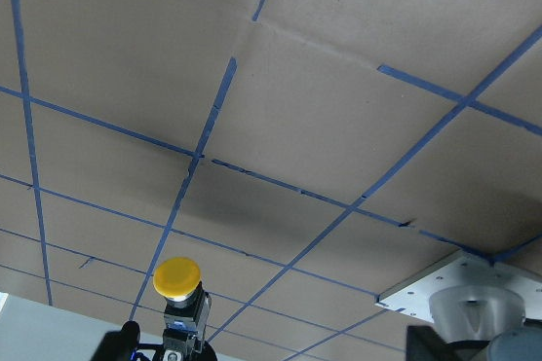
Q: The yellow cap at (176,276) is how far from the camera?
A: Roughly 0.561 meters
Q: To pick up the yellow cap at (176,276), how wide is it across?
A: Roughly 0.058 meters
